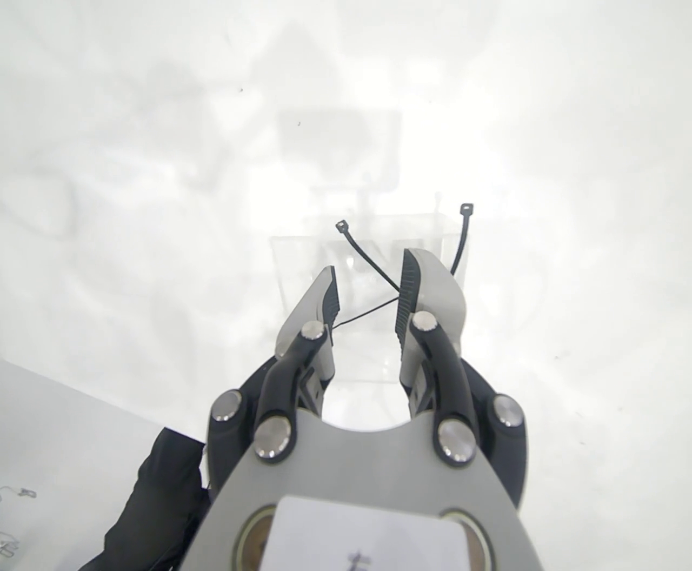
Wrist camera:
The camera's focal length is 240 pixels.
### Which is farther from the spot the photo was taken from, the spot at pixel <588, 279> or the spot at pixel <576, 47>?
The spot at pixel <588, 279>.

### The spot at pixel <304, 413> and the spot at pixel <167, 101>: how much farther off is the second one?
About 6.9cm.

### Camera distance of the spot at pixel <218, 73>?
About 12.6cm.

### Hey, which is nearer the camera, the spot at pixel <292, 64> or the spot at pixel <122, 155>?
The spot at pixel <292, 64>.

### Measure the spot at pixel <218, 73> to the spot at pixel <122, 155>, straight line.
About 8.1cm.

